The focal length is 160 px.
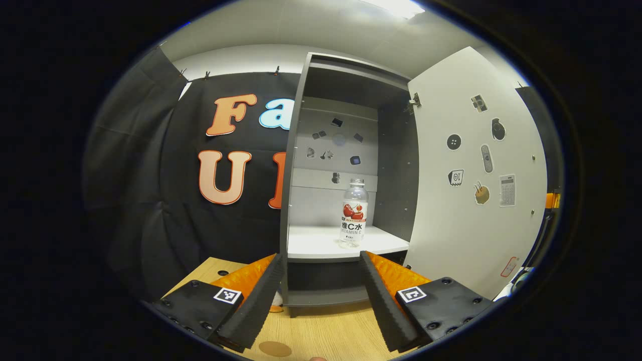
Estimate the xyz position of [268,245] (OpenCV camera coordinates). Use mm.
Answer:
(-263, 370, 739)

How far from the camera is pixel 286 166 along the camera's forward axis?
1.040ft

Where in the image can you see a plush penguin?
[274,308]

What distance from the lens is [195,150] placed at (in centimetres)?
69.3

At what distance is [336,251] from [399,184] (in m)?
0.322

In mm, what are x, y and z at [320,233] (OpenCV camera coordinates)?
(5, 187, 497)

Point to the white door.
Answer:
[471, 190]

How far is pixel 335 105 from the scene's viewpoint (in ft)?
2.126

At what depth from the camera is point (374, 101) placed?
0.574 m

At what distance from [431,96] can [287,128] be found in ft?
2.251

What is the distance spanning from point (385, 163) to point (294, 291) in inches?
23.98

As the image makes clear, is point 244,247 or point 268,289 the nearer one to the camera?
point 268,289

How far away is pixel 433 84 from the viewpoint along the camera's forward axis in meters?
0.288

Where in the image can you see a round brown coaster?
(274,348)

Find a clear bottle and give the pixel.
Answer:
(354, 212)

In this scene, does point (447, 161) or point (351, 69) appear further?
point (351, 69)

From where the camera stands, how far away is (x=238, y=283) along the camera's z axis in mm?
81

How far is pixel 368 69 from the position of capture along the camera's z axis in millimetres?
390

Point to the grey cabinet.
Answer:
[295, 166]

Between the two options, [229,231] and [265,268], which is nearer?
[265,268]

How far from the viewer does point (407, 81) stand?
411 millimetres

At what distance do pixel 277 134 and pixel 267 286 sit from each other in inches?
31.31
